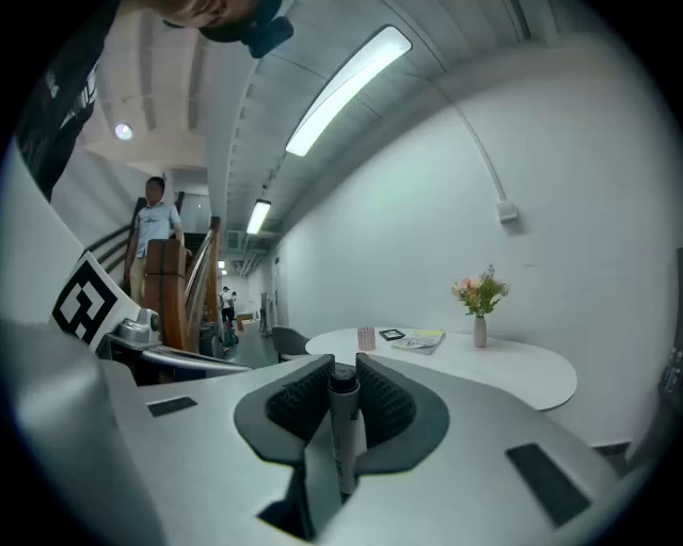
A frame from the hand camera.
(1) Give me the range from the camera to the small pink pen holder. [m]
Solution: Approx. 0.75 m
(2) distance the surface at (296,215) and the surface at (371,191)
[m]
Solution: Approx. 1.92 m
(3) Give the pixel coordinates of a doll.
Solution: Doll not found
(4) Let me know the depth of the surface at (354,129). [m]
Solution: Approx. 1.39 m
